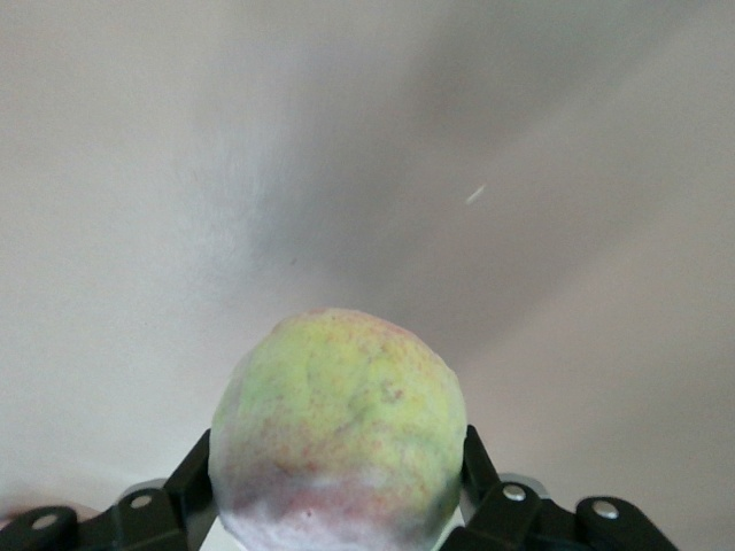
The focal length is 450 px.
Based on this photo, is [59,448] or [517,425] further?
[59,448]

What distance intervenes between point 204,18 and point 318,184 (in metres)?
0.10

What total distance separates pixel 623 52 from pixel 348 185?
15.2 centimetres

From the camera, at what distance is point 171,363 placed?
1.250 ft

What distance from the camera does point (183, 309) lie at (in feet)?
1.12

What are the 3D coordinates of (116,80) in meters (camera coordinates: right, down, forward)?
(-0.137, -0.106, 0.238)

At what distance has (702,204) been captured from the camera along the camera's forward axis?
0.818 ft

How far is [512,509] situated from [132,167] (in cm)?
27.2

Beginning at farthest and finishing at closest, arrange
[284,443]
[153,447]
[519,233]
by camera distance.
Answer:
[153,447]
[519,233]
[284,443]

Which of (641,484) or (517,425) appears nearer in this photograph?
(517,425)

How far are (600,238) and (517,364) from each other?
120 mm

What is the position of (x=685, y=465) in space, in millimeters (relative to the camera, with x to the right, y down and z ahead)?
(286, 171, 399)

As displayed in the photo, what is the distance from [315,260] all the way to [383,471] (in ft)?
0.69

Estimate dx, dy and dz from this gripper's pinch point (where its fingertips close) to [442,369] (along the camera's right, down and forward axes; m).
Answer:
(0.031, -0.033, -0.037)

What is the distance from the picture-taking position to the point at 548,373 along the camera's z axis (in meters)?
0.34

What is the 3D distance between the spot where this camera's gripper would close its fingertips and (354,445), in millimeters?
65

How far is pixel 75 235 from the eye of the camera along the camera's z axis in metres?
0.30

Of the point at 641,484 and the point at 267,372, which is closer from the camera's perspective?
the point at 267,372

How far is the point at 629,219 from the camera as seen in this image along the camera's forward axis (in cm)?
25.9

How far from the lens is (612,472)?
41.9 centimetres

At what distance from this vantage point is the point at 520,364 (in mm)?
342

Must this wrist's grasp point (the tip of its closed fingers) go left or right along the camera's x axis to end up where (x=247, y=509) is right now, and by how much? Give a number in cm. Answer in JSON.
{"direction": "left", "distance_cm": 1.9}

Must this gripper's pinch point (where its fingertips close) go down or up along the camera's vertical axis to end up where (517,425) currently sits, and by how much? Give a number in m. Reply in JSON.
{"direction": "down", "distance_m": 0.070}

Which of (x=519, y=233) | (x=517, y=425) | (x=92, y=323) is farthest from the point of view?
(x=517, y=425)

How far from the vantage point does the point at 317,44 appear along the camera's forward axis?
217 millimetres

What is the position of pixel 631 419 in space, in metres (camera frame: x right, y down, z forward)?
(0.219, 0.119, 0.370)

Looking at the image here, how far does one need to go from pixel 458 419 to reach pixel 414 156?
0.16 meters
